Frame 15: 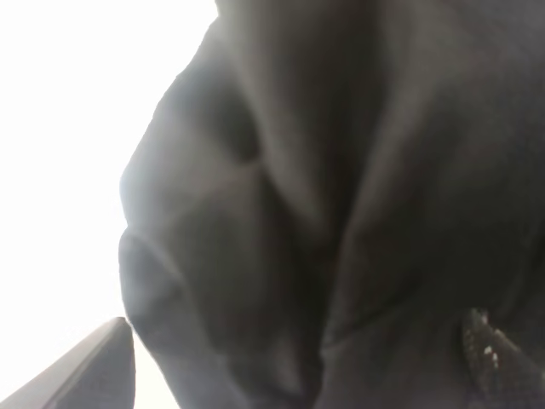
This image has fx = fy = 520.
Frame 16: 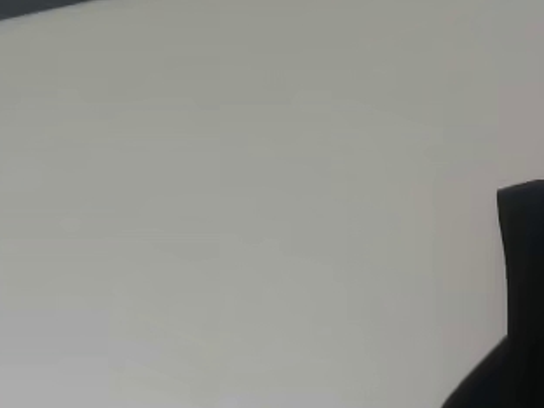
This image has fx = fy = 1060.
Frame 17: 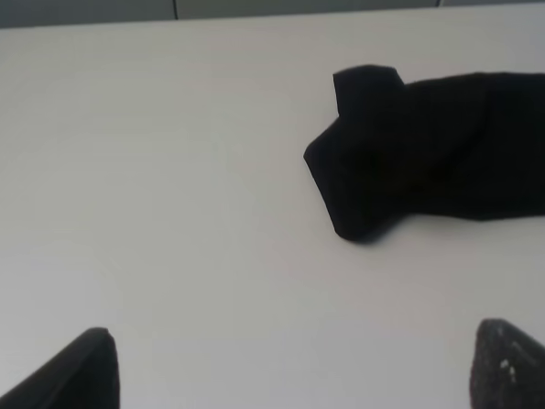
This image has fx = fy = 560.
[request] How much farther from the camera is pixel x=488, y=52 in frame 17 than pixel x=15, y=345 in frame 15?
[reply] 39.1 centimetres
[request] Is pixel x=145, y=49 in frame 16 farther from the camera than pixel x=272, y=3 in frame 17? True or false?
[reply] false
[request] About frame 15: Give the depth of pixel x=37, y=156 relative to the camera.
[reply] about 22.8 centimetres
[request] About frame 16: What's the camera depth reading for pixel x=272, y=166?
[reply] about 49.6 centimetres
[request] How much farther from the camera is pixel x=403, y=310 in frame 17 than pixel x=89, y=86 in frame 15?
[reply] 22.8 centimetres
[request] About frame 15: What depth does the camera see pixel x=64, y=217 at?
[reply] about 23.3 centimetres
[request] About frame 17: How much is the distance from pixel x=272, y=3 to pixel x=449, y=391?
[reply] about 58.1 centimetres
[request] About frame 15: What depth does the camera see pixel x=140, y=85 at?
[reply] about 20.6 centimetres
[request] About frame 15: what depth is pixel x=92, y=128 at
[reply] about 21.7 centimetres
